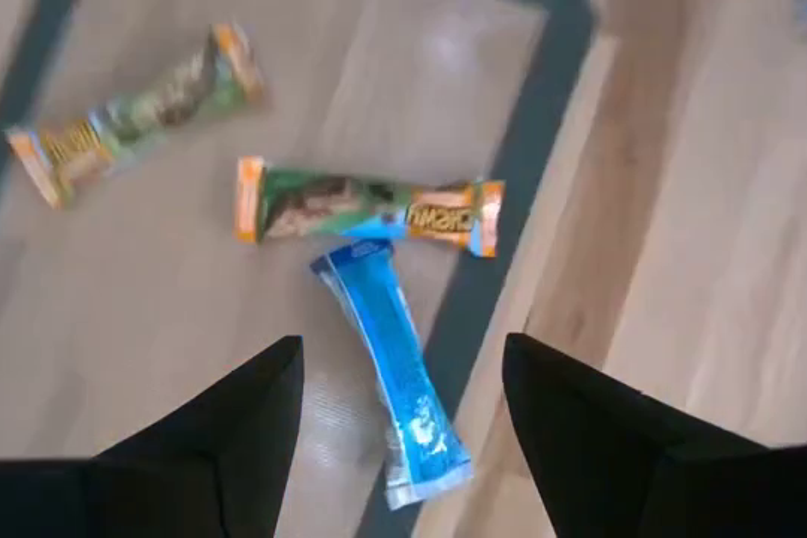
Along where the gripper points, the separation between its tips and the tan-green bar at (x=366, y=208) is 14 cm.
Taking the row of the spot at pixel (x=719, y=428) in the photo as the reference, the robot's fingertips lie above it.
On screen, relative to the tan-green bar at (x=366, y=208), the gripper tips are lower.
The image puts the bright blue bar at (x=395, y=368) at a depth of 22 cm.
